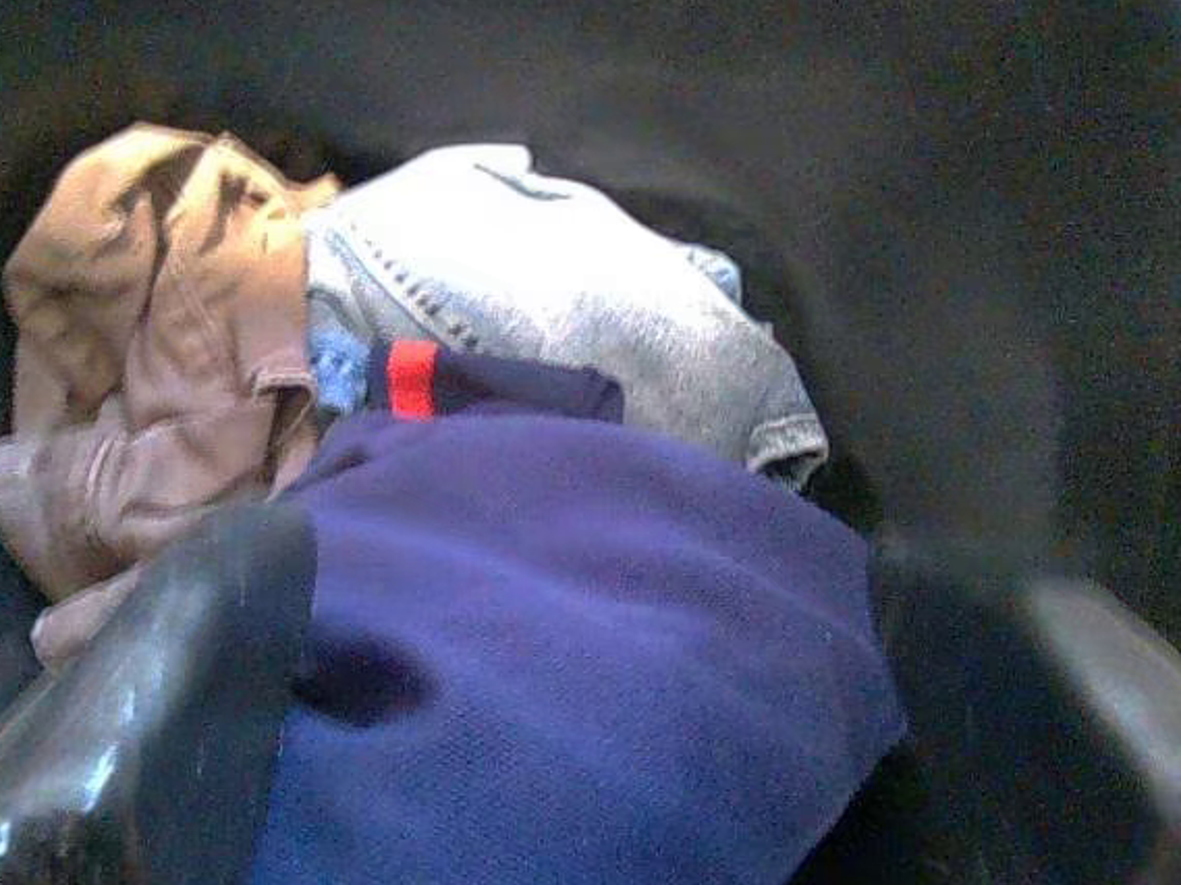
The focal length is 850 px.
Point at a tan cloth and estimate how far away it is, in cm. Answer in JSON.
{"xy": [154, 281], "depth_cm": 23.3}
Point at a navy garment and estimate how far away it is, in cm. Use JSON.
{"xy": [596, 696], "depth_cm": 10.0}
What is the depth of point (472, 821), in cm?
8.9
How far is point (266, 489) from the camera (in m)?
0.22
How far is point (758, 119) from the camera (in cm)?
24.2
